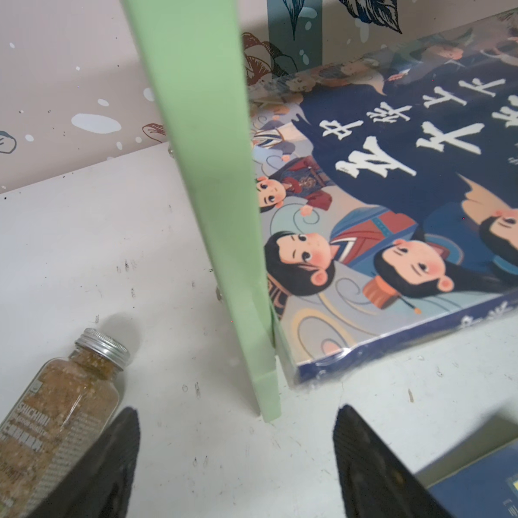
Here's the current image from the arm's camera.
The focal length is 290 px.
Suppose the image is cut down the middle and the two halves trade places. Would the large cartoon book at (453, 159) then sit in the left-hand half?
Yes.
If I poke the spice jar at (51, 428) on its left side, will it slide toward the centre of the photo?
Yes.
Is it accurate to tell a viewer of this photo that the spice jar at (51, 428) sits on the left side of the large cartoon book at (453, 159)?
Yes.
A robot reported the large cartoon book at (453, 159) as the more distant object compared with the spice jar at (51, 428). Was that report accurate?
No.
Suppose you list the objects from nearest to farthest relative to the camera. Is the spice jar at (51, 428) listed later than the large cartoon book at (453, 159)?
Yes.
